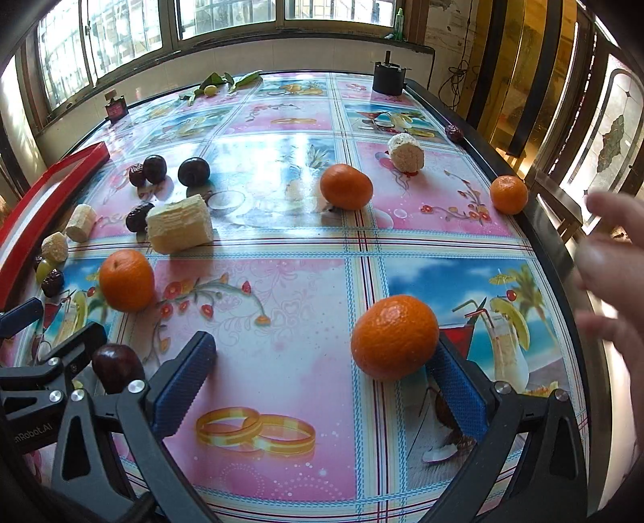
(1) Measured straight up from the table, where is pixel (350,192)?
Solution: Its height is 2.0 cm.
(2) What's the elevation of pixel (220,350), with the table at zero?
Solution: Its height is 0.0 cm.
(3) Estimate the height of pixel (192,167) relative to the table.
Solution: It's 1.9 cm up.
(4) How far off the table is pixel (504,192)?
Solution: It's 2.1 cm up.
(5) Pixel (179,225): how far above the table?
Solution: Its height is 2.2 cm.
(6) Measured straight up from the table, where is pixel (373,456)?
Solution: It's 0.0 cm up.
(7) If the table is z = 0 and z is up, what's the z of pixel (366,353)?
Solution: It's 2.3 cm up.
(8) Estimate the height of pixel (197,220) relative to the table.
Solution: Its height is 2.2 cm.
